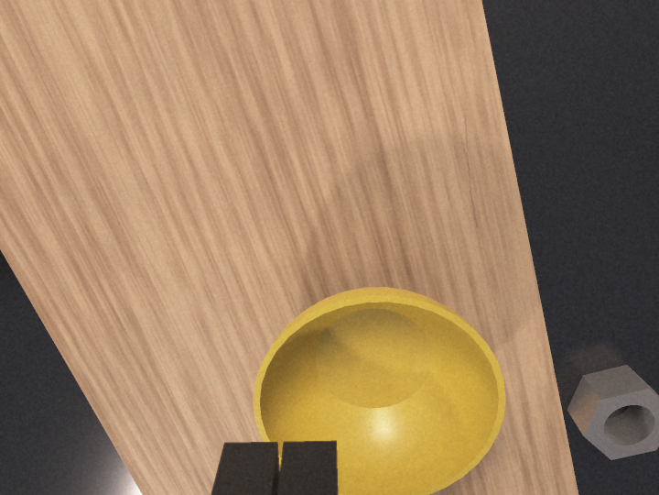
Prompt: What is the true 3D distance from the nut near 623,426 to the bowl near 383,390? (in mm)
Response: 126 millimetres

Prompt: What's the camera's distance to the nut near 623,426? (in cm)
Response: 26.9 centimetres

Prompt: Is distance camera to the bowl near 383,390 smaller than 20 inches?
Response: yep

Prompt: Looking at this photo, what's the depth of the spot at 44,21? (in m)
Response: 0.213 metres

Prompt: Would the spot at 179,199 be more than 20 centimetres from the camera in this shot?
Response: yep

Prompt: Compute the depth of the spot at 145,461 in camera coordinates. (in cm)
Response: 29.4 centimetres

